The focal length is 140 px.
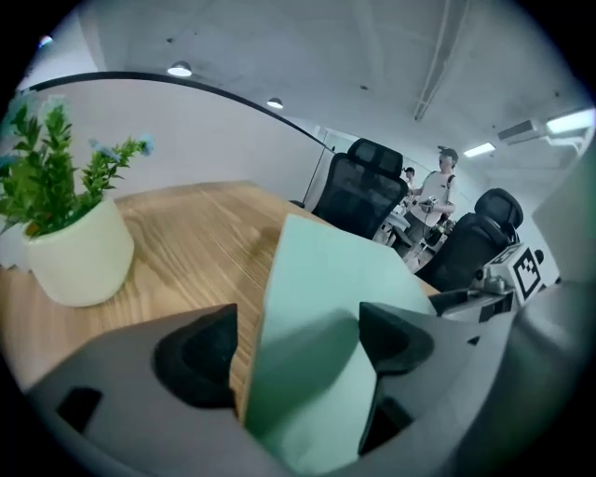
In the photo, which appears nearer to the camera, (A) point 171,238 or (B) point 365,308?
(B) point 365,308

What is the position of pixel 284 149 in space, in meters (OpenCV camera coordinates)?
(-0.058, -0.362, 0.528)

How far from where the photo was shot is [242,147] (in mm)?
372

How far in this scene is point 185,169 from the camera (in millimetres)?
271

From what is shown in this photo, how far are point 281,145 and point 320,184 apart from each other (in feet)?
2.001

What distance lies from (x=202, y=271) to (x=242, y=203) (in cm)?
20.2

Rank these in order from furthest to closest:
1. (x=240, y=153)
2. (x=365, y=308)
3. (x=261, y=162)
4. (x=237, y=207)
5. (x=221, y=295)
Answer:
1. (x=261, y=162)
2. (x=240, y=153)
3. (x=237, y=207)
4. (x=221, y=295)
5. (x=365, y=308)

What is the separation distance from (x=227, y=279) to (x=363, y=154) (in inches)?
37.73

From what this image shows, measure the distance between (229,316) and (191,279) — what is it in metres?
0.094

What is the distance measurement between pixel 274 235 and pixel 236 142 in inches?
12.75

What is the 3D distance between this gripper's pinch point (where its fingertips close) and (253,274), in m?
0.079

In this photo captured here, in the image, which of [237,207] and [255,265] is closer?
[255,265]

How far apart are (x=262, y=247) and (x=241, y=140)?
0.358 metres

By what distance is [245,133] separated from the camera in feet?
1.147

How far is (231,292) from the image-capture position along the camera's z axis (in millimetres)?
130

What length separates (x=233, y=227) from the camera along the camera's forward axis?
21.8cm

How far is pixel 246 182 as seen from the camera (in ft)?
1.453

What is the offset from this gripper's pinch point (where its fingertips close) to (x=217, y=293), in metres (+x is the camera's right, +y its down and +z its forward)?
(-0.089, 0.003, 0.013)

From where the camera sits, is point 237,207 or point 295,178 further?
point 295,178

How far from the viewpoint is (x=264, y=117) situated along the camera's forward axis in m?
0.364

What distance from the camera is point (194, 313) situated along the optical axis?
0.055 metres

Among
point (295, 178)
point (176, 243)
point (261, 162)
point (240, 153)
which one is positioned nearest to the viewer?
point (176, 243)

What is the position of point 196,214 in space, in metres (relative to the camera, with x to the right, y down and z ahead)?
(-0.177, -0.037, 0.210)

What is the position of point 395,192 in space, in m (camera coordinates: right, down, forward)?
(0.589, -0.268, 0.736)

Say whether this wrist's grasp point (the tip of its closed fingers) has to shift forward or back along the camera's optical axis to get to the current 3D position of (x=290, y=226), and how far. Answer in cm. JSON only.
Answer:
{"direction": "forward", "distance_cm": 9.3}

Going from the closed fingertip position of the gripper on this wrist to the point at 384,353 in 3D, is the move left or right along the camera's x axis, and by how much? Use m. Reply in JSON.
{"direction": "right", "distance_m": 0.036}

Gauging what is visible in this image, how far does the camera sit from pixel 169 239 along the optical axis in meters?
0.148
